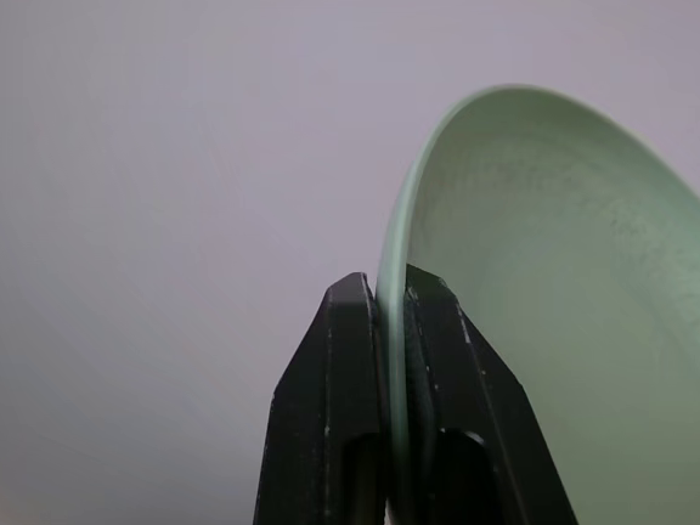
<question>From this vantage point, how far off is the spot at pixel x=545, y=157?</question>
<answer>Looks like 16.8cm.</answer>
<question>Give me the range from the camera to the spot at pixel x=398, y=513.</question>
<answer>Roughly 6.9cm.</answer>
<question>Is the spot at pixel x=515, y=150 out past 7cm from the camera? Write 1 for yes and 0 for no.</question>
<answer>1</answer>
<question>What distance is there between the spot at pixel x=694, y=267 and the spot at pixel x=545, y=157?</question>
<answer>Estimated: 8.8cm.</answer>
